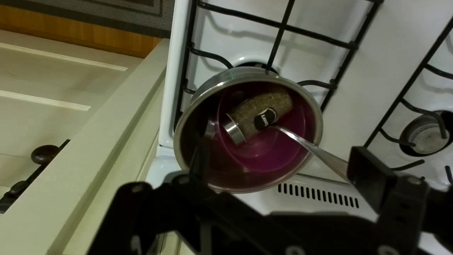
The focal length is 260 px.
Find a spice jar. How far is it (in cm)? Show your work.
Position in the image: (258, 112)
Endpoints: (227, 133), (287, 91)
Size in pixels = √((287 − 227)² + (133 − 91)²) = 73 px
Real size ≈ 8.6 cm
Distance = focal length × real size / size in pixels = 260 × 8.6 / 73 = 30.6 cm
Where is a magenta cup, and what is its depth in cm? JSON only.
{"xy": [269, 151], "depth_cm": 35.0}
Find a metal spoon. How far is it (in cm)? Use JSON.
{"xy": [337, 164], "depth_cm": 30.6}
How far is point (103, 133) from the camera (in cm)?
58.2
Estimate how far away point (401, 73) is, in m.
0.38
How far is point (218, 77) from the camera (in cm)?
29.1
